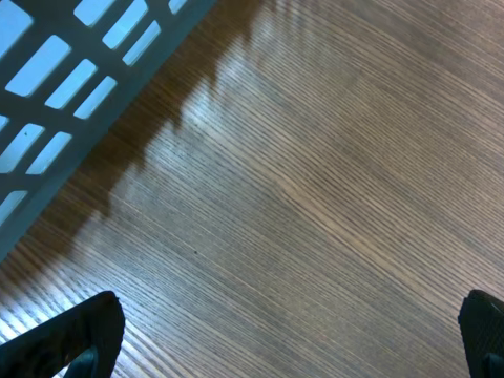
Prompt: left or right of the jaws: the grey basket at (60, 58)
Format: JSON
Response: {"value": "left"}

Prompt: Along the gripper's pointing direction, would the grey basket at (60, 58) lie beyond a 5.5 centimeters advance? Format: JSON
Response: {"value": true}

